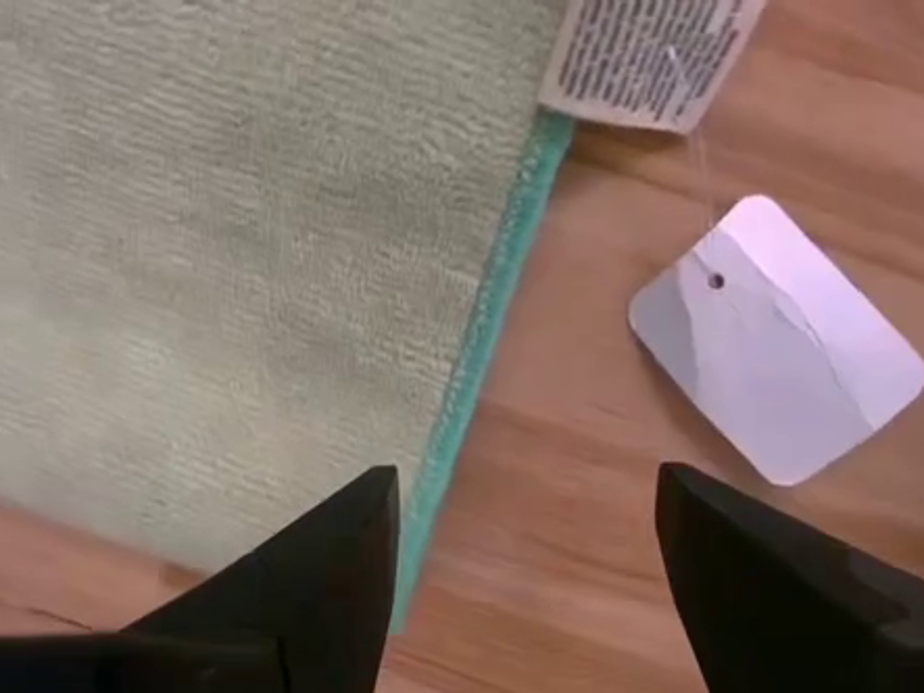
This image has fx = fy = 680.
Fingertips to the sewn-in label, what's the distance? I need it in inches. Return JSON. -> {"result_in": 2.9}
